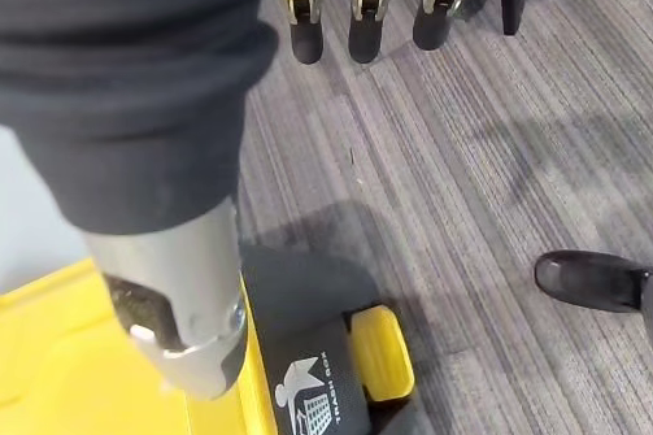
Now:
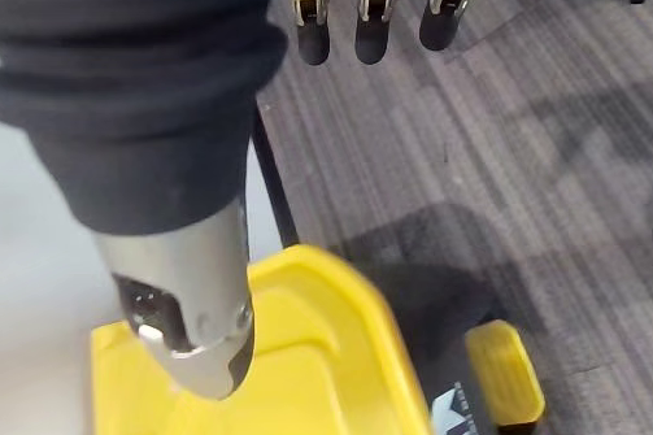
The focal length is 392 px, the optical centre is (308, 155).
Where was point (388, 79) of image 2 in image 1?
[306, 86]
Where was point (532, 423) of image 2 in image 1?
[404, 399]
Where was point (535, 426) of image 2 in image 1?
[409, 402]
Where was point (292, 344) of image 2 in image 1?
hidden
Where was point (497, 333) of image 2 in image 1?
[380, 317]
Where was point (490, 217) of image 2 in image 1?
[384, 216]
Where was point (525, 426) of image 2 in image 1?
[397, 401]
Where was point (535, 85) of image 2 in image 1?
[427, 99]
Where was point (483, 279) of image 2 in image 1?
[377, 271]
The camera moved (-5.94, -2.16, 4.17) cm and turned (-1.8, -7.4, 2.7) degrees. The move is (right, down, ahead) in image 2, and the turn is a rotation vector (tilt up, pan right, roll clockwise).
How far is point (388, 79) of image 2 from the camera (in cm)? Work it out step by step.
Match in image 1: (306, 86)
Lens distortion: small
Corrected for the turn = (306, 86) rotated by (1.8, 7.4, -2.7) degrees = (353, 72)
Disparity in x = 353 - 388 = -35 px
Pixels from centre = 353 - 308 = 45 px
Depth = (focal length * move right - pixels from centre * move ahead) / disparity = (392 * (-5.94) - 45 * 4.17) / (-35) = (-2328.48 - 187.65) / (-35) = -2516.13 / (-35) = 71.9 cm
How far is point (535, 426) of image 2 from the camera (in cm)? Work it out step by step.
Match in image 1: (409, 402)
Lens distortion: small
Corrected for the turn = (409, 402) rotated by (1.8, 7.4, -2.7) degrees = (474, 389)
Disparity in x = 474 - 535 = -61 px
Pixels from centre = 474 - 308 = 166 px
Depth = (focal length * move right - pixels from centre * move ahead) / disparity = (392 * (-5.94) - 166 * 4.17) / (-61) = (-2328.48 - 692.22) / (-61) = -3020.7 / (-61) = 49.5 cm
